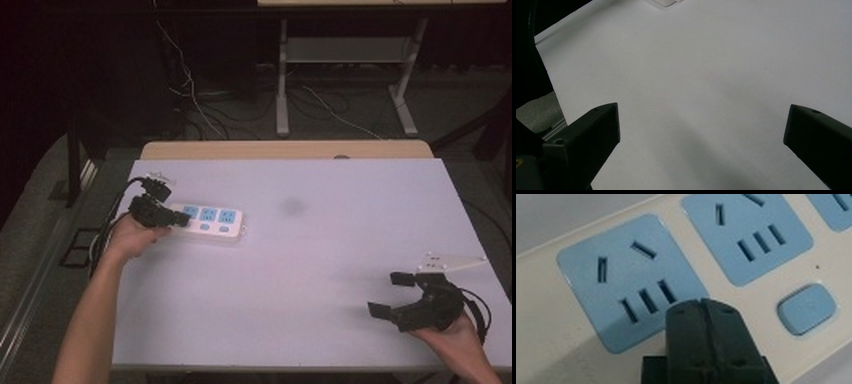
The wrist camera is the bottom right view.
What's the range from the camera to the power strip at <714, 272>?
0.123 meters, roughly.
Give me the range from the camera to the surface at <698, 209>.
Looks like 0.129 meters.
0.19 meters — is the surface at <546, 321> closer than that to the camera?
yes
